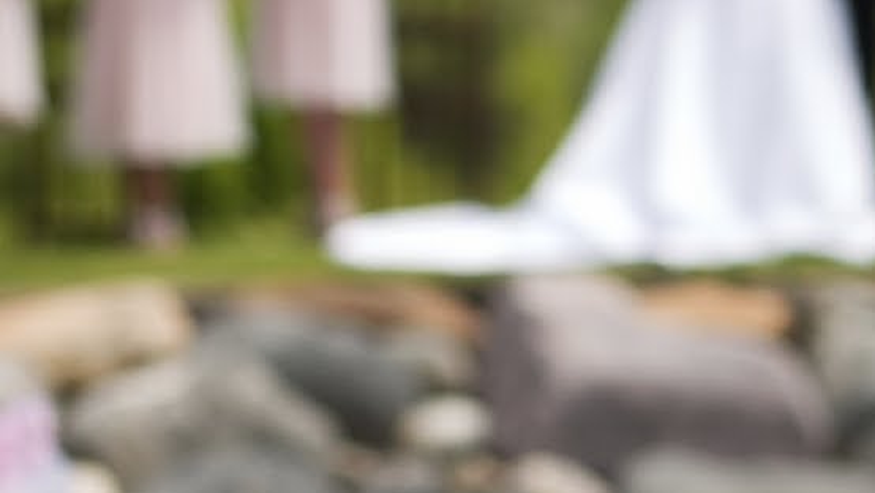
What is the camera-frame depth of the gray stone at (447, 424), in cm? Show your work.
Edges: (402, 425), (493, 425)
Actual size across the line of sight ≈ 27.0 cm
Size in pixels = 493 - 402 = 91 px
Focal length ≈ 6810 px
Distance from the camera = focal length * actual size / size in pixels = 6810 * 27.0 / 91 = 2020.5 cm
